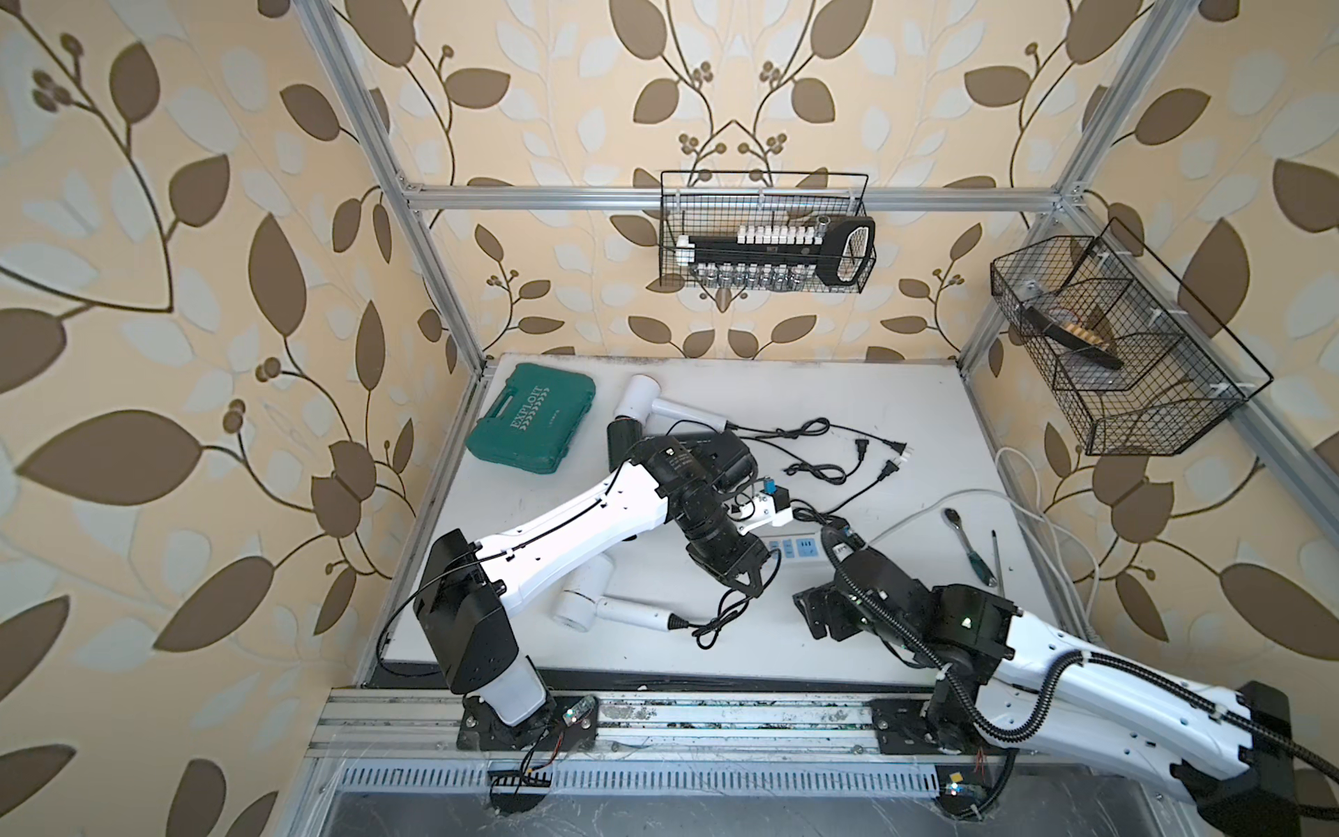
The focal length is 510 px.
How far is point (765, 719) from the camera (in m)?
0.76
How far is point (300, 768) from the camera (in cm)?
72.7
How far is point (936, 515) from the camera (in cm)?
97.0
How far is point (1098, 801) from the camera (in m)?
0.69
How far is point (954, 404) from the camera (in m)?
1.16
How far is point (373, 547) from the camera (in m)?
0.88
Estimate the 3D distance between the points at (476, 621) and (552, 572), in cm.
7.2
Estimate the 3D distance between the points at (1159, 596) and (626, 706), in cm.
81.2
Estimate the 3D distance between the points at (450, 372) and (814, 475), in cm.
84.1
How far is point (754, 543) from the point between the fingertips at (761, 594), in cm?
11.1
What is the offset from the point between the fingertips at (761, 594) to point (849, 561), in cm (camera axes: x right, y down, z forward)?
9.2, -6.9, -8.7
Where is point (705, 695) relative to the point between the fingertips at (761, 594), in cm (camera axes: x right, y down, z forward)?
-7.2, 18.5, 9.0
